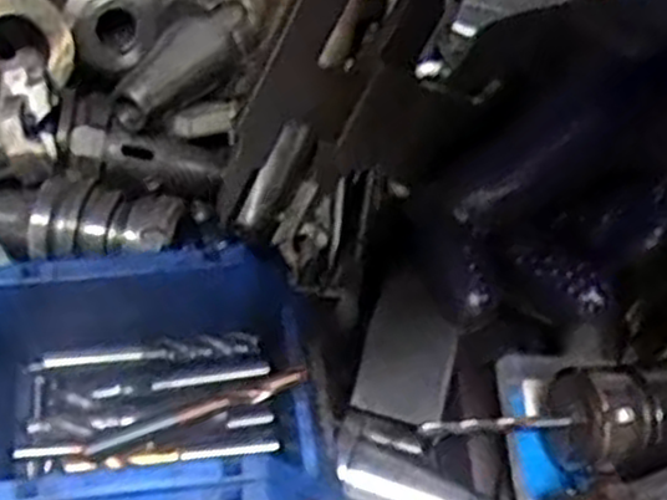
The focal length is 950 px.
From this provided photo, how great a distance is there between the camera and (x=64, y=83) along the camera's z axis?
1.677 ft

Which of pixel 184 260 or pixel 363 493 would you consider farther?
pixel 363 493

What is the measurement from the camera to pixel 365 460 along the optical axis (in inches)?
17.08

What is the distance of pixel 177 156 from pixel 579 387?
0.245m

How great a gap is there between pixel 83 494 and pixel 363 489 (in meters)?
0.143

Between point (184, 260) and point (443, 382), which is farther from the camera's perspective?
point (443, 382)

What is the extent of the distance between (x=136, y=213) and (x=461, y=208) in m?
0.223

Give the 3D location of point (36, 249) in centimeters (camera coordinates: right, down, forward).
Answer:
(-14.6, 0.0, 45.9)

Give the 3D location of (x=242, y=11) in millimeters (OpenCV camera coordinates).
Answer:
(-51, -129, 532)

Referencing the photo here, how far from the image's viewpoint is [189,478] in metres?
0.341

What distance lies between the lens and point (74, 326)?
40.7 cm

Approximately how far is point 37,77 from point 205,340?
0.534ft

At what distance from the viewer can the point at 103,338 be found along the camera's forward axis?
1.371 feet

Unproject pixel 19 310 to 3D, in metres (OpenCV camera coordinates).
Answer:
(-0.133, 0.025, 0.391)

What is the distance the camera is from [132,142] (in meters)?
0.513

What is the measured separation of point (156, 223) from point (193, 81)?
101mm

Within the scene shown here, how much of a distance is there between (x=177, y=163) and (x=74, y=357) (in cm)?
15.0

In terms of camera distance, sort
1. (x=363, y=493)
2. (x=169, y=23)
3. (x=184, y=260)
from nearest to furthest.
(x=184, y=260) < (x=363, y=493) < (x=169, y=23)

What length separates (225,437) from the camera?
1.367ft

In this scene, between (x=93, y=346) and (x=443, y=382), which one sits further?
(x=443, y=382)

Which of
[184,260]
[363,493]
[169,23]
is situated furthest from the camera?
[169,23]

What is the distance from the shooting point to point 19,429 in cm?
40.7

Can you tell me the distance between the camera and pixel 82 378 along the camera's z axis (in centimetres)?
41.6
